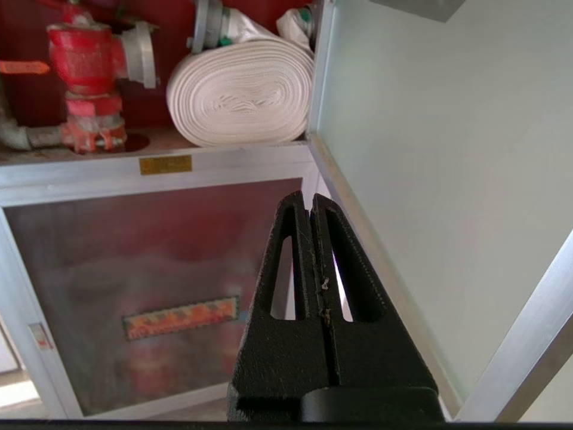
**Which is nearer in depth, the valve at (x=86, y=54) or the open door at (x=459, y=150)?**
The open door.

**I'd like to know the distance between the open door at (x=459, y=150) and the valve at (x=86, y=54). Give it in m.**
0.576 meters.

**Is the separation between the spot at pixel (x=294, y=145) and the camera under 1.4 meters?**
Yes.

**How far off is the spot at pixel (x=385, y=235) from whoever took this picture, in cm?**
48.1 centimeters.

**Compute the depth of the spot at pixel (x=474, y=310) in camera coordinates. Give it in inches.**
12.8 inches.

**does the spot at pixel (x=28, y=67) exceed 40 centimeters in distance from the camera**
Yes.

